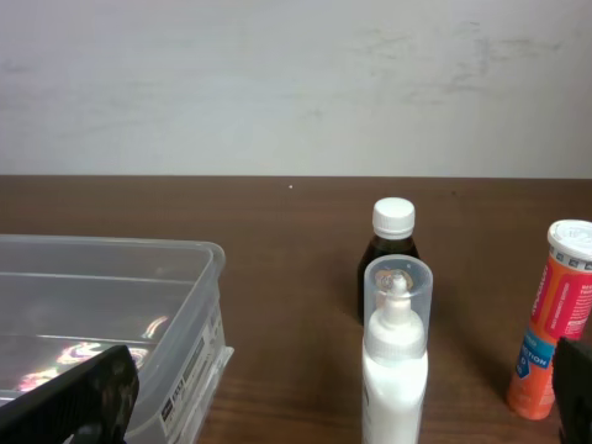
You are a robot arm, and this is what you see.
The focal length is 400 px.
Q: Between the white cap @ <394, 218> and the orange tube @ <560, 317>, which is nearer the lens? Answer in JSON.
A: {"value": "orange tube"}
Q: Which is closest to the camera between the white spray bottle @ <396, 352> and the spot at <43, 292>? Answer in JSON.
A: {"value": "white spray bottle @ <396, 352>"}
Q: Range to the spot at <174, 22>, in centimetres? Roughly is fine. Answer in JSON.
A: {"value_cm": 58}
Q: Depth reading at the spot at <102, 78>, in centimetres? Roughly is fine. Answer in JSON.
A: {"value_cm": 63}
